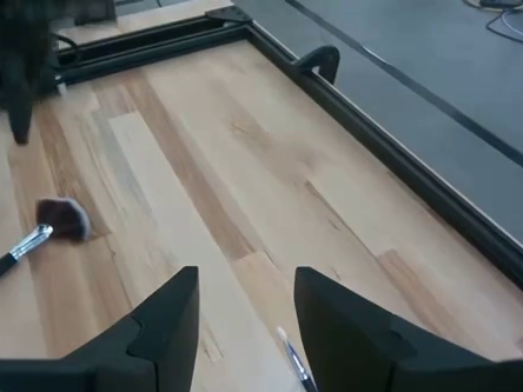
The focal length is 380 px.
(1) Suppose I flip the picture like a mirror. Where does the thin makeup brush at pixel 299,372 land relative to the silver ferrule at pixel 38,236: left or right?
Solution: Left
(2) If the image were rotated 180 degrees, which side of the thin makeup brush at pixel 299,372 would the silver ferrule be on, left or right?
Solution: Right
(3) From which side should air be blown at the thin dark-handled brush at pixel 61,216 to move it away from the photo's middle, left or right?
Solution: Right
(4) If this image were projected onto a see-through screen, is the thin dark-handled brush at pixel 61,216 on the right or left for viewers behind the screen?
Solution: Right
